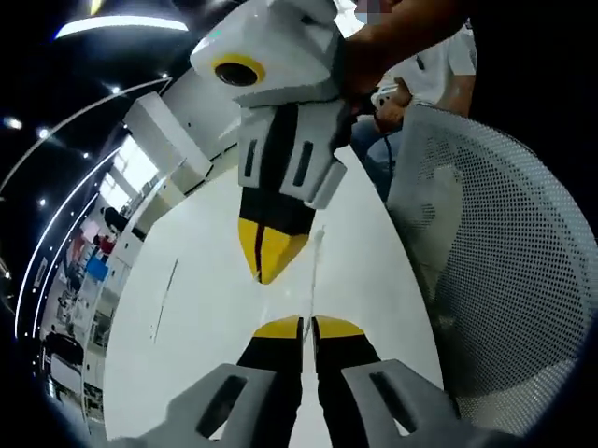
Depth estimate for pixel <266, 78>, please.
About 76 millimetres.
Does the gap between the lens and pixel <193, 100> exceed 2000 millimetres?
Yes.
Verify: pixel <418, 215> has smaller depth from the camera than the white table at <186, 354>.
Yes.
As seen in the photo, which lies farther from the camera: pixel <163, 88> or pixel <444, 217>?
Pixel <163, 88>.
Give the depth of pixel <155, 167> relative to the camera.
About 3442 millimetres.
For this image, determine the depth of pixel <399, 155>.
About 249 millimetres.
